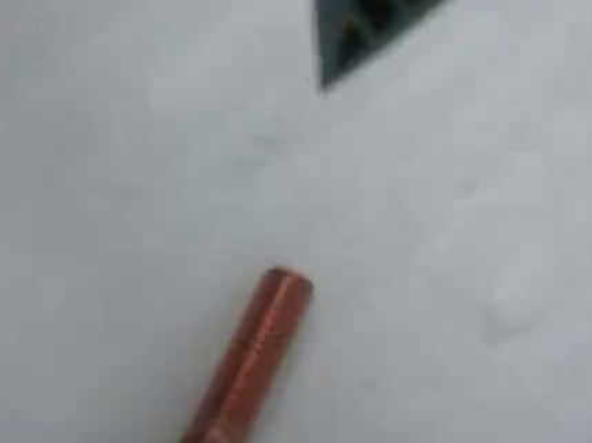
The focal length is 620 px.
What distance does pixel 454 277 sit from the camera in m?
0.222

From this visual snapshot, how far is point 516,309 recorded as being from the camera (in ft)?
0.711

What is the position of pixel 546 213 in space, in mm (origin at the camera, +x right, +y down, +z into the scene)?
(84, -3, 211)

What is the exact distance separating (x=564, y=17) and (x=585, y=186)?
0.182 ft

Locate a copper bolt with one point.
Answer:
(236, 404)

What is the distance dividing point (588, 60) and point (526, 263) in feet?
0.228

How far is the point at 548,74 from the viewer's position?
0.206 meters

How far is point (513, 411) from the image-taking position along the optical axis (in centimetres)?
22.1

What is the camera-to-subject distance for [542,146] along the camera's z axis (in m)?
0.209

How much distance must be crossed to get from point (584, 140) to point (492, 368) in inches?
3.31

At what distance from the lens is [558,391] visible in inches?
8.49

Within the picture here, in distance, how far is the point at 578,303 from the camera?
0.211 m

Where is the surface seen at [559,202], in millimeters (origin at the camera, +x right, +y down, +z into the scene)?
(88, -6, 209)

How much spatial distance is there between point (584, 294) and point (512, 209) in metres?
0.036

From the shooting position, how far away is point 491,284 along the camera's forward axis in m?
0.218
